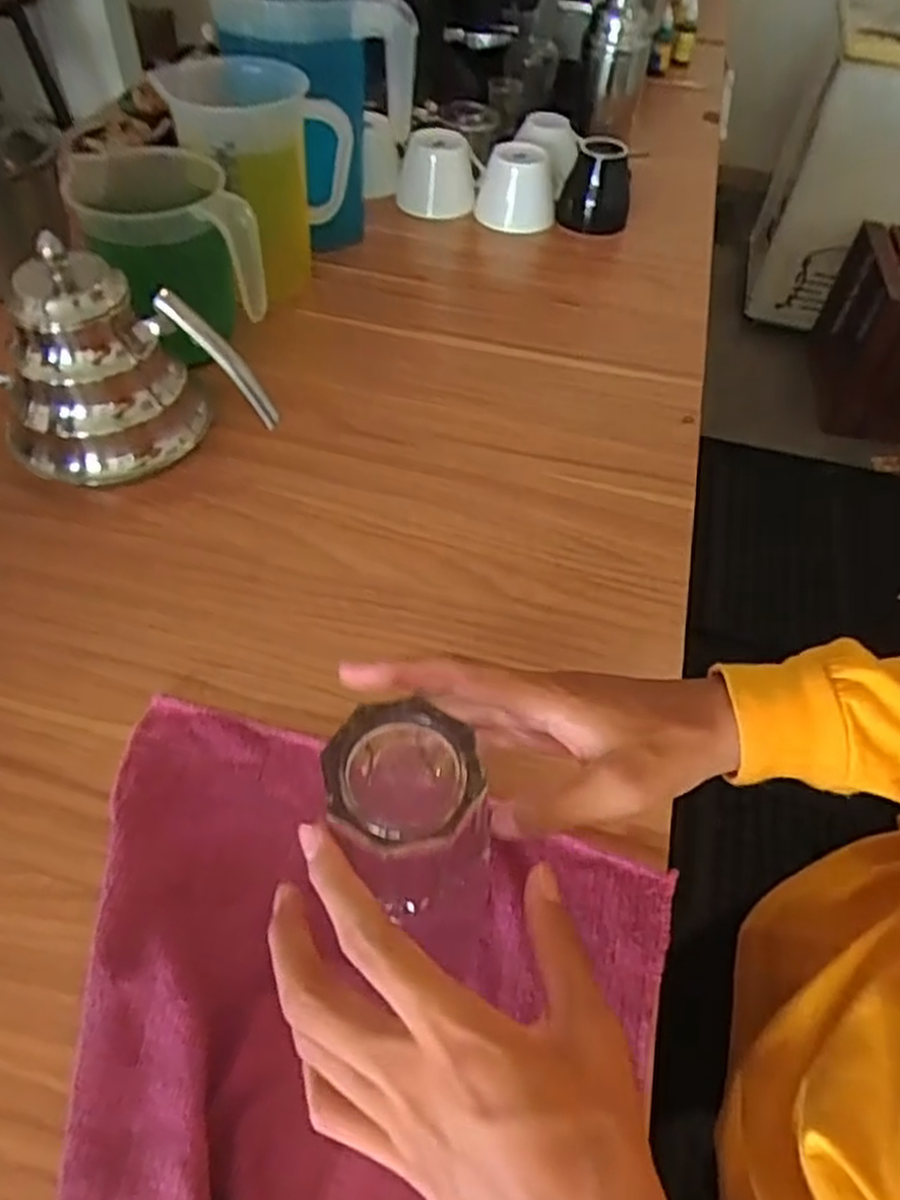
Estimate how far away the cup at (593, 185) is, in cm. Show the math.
Endpoints: (595, 136), (595, 236)
True span: about 11.1 cm
Apparent span = 236 - 136 = 100 px
Focal length: about 760 px
Distance from the camera = focal length * true span / apparent span = 760 * 11.1 / 100 = 84.4 cm
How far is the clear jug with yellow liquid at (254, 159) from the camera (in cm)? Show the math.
Endpoints: (166, 64), (297, 291)
True span: about 23.6 cm
Apparent span = sqrt((297 - 166)^2 + (291 - 64)^2) = 262 px
Distance from the camera = focal length * true span / apparent span = 760 * 23.6 / 262 = 68.5 cm
